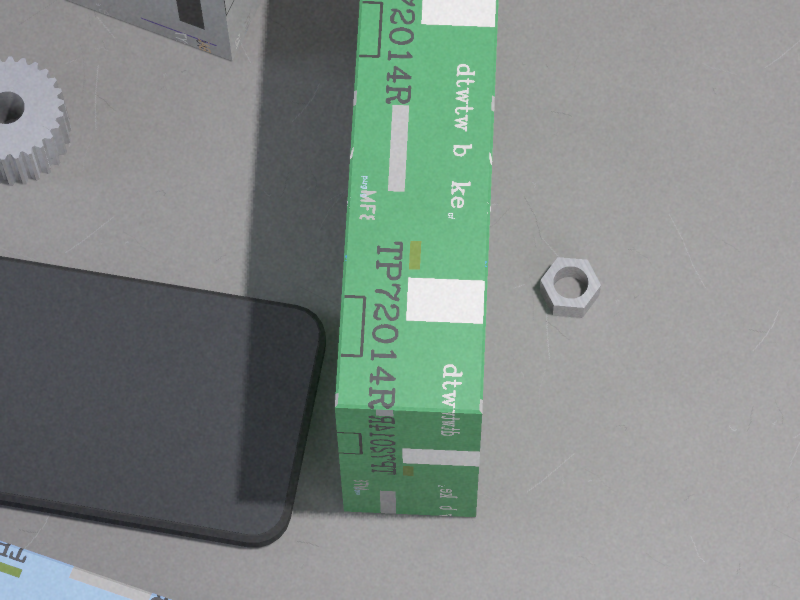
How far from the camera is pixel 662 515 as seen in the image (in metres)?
0.81

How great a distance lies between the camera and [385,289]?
0.73 metres

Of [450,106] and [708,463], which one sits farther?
[708,463]

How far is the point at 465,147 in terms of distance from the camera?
750 mm

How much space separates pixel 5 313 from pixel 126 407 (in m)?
0.05

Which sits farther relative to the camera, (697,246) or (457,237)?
(697,246)

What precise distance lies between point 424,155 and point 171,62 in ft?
0.47

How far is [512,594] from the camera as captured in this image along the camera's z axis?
0.80 metres

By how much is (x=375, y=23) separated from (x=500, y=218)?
10.1 cm

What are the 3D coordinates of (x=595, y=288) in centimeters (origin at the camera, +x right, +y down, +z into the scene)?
(6.0, -0.4, 82.4)

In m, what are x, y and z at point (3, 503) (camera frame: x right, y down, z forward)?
(-0.118, 0.061, 0.804)

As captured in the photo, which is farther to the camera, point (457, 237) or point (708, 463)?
point (708, 463)

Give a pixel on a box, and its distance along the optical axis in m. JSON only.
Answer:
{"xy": [417, 257], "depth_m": 0.737}

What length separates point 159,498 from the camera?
31.47 inches

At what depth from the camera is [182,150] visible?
0.85 m

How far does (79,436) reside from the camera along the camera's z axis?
31.77 inches

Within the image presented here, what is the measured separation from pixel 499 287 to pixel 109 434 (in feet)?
0.42

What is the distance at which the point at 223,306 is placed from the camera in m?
0.82
